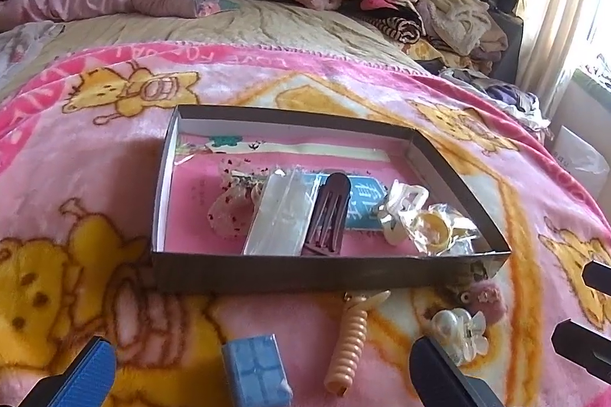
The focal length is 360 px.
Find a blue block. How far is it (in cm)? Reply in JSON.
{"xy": [255, 383], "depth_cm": 18.7}
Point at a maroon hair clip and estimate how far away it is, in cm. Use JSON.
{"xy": [329, 215], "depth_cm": 31.1}
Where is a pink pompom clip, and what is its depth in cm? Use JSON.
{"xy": [485, 296], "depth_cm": 24.7}
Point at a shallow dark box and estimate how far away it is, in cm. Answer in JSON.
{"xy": [319, 272], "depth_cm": 24.6}
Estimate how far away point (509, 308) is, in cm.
27.4
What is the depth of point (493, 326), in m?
0.262
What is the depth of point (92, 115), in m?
0.417
